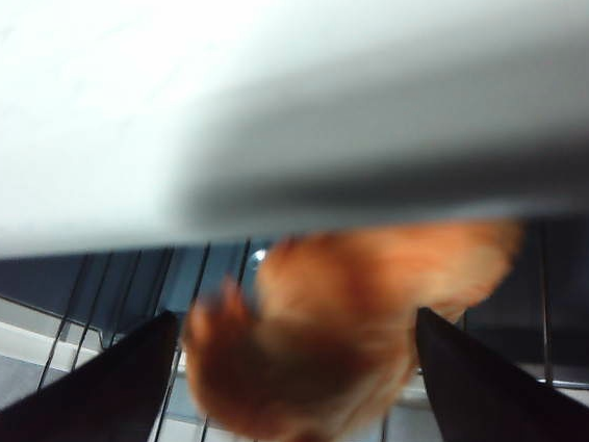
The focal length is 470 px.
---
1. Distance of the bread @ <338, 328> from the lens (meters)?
0.12 metres.
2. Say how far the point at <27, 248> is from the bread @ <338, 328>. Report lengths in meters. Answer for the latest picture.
0.07 metres.
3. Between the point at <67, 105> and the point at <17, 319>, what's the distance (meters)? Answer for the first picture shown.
0.21 metres.
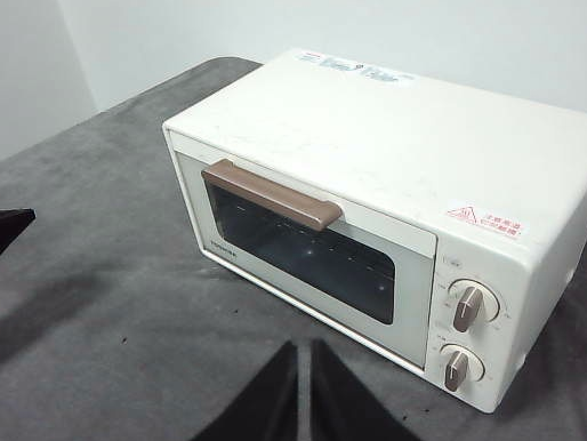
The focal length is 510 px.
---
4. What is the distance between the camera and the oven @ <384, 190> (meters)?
0.39 metres.
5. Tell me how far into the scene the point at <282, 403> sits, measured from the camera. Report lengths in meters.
0.09 metres.
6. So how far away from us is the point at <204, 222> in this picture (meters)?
0.59 metres.
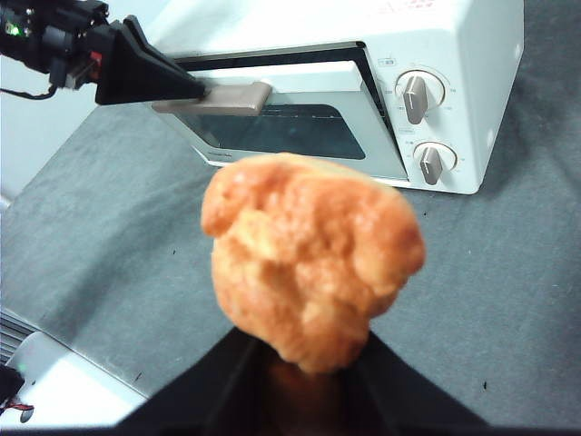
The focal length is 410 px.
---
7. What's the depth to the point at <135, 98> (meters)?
0.37 metres.
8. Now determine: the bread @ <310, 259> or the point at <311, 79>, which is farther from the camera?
The point at <311, 79>.
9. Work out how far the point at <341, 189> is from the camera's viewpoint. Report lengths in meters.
0.08 metres.
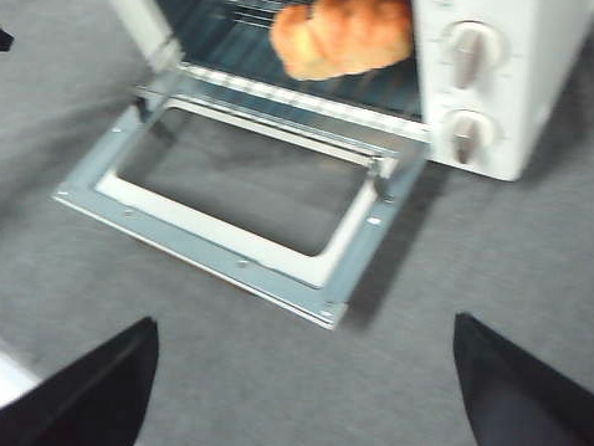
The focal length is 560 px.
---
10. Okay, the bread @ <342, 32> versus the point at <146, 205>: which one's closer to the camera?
The bread @ <342, 32>.
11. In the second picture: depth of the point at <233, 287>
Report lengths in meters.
0.61 metres.
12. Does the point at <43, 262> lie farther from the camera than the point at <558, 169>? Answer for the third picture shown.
Yep.
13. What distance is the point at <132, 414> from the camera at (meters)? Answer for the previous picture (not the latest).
0.07 metres.
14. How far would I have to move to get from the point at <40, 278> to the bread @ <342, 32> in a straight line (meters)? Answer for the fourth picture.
0.34 metres.
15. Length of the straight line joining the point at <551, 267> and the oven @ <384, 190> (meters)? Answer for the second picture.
0.13 metres.
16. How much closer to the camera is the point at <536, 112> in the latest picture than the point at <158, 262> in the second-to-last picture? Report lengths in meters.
0.17 metres.
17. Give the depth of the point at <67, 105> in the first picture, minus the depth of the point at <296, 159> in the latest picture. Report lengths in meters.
-0.45 metres.
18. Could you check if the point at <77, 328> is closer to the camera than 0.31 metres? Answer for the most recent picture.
Nope.
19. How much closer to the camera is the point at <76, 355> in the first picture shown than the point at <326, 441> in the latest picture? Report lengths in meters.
0.11 metres.
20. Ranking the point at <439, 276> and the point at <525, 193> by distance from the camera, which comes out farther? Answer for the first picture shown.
The point at <439, 276>.
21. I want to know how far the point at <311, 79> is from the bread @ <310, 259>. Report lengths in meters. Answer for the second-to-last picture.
0.28 metres.
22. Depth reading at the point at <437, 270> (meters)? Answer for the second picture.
0.37 metres.
